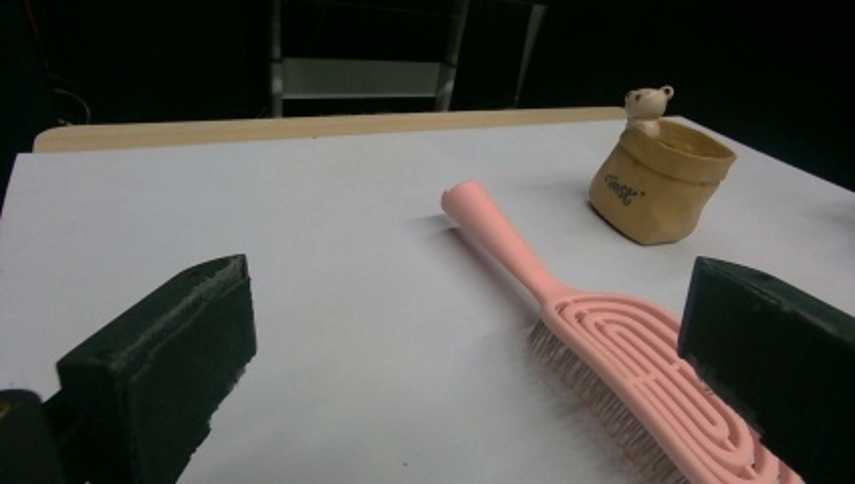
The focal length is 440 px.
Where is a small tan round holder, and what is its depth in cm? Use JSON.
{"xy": [654, 184], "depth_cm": 31.5}
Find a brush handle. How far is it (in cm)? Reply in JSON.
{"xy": [470, 206], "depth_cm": 27.7}
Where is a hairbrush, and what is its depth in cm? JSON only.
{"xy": [603, 335], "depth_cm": 20.3}
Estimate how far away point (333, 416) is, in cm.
18.1
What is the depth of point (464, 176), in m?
0.381
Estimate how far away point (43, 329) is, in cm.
18.8
